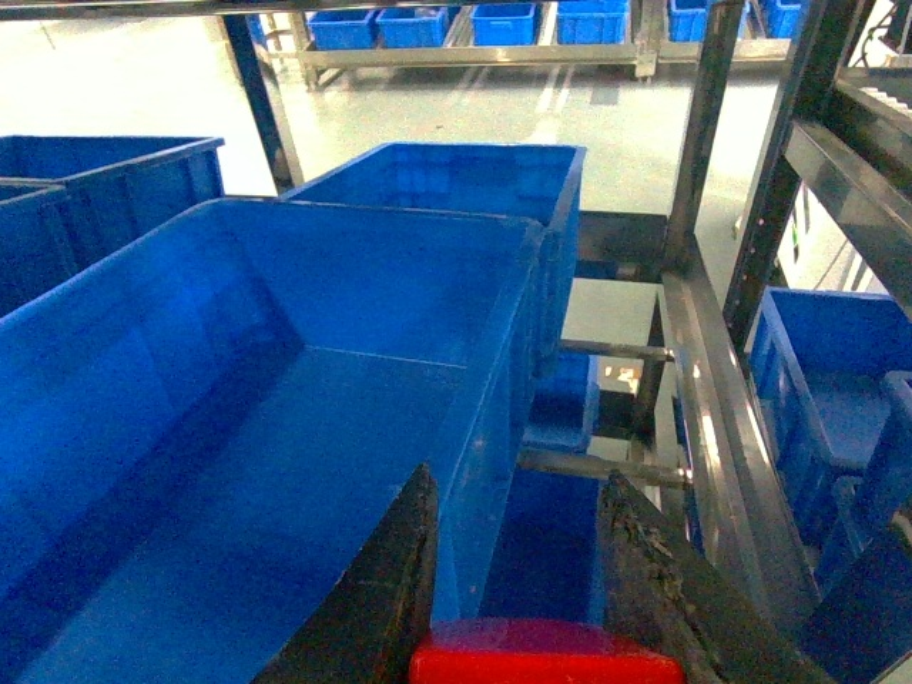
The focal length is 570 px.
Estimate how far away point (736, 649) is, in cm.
6.3
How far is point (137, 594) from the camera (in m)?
0.385
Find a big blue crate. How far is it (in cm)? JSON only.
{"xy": [223, 399], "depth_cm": 54.8}
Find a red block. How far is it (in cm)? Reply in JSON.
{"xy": [463, 656], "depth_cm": 7.0}
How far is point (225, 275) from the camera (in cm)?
55.9
